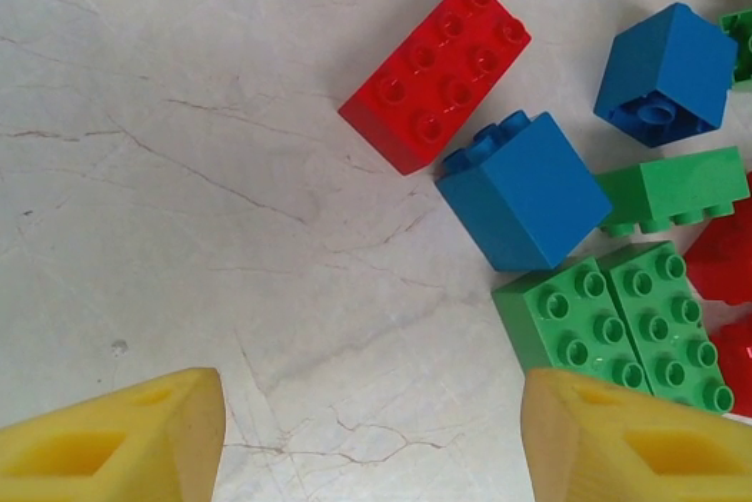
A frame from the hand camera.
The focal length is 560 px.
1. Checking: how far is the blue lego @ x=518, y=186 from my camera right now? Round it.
approx. 0.17 metres
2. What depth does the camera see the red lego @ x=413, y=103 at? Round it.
approx. 0.17 metres
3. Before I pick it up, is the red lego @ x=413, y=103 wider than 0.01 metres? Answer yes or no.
yes
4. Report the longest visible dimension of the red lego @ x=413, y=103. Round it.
approx. 0.06 metres
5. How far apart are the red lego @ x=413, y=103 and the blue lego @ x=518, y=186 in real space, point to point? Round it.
approx. 0.04 metres
